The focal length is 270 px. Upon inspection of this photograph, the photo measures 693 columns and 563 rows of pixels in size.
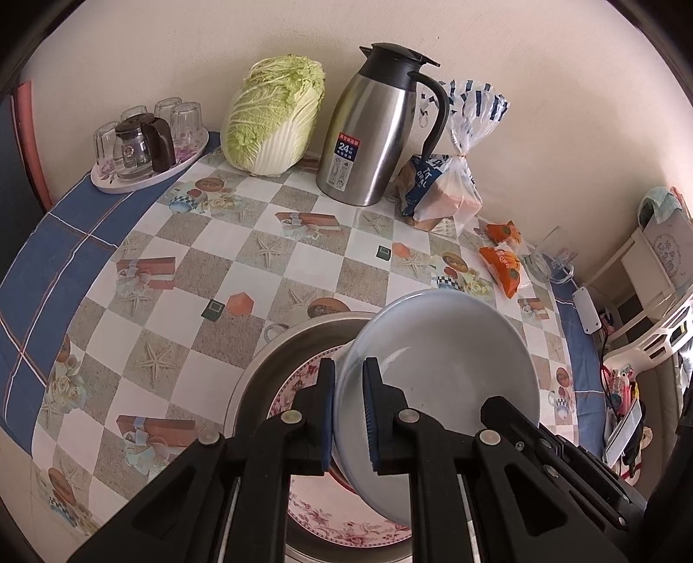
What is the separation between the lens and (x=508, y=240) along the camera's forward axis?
463mm

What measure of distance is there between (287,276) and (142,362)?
7.80 inches

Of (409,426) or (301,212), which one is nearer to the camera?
(409,426)

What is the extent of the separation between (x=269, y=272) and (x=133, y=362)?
195mm

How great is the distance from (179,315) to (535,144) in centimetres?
67.0

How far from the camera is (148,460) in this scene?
162 mm

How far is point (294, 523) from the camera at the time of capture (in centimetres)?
13.4

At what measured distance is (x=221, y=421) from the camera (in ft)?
0.69

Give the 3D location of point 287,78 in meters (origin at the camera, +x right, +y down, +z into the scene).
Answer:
(-0.078, -0.295, 0.261)

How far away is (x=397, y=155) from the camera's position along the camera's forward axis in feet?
1.23

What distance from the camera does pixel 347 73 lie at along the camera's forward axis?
352 mm

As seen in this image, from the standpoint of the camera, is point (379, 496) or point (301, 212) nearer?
point (379, 496)

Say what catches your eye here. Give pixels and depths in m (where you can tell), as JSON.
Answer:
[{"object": "steel thermos jug", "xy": [377, 126], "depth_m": 0.320}, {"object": "round metal basin", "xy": [277, 345], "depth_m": 0.205}, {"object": "cabbage", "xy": [272, 117], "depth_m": 0.298}, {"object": "white shelf", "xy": [649, 269]}, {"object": "bagged bread loaf", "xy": [442, 190], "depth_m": 0.354}, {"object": "flowered plate", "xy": [347, 515], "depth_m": 0.162}]

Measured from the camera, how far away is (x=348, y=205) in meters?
0.43

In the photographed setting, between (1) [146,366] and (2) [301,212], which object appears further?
(2) [301,212]

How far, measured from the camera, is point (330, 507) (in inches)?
6.46

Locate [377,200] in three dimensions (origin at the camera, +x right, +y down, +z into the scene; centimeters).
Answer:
(5.6, -17.1, 44.6)

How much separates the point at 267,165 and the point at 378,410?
401 millimetres
